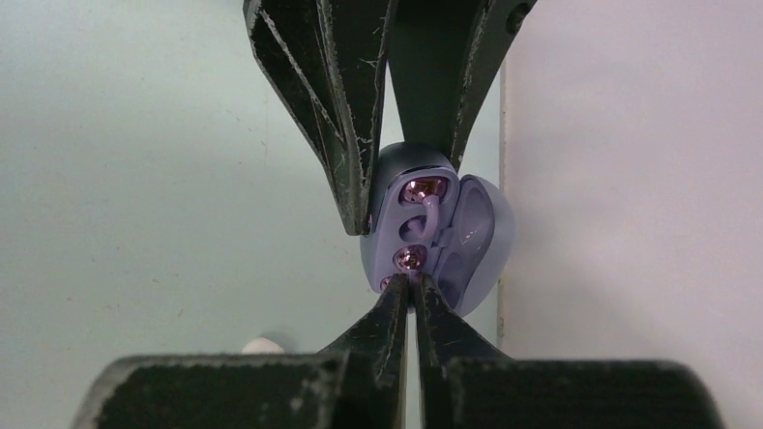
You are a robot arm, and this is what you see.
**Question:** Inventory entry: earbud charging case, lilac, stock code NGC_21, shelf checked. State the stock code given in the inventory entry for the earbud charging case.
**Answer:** The stock code for the earbud charging case is NGC_21.

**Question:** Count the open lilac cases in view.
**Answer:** One open case.

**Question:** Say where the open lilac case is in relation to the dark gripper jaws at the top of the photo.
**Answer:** The open lilac case is held between the dark jaws at the top.

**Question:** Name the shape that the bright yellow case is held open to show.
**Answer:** The case is lilac, not bright yellow; it has rounded hollows inside.

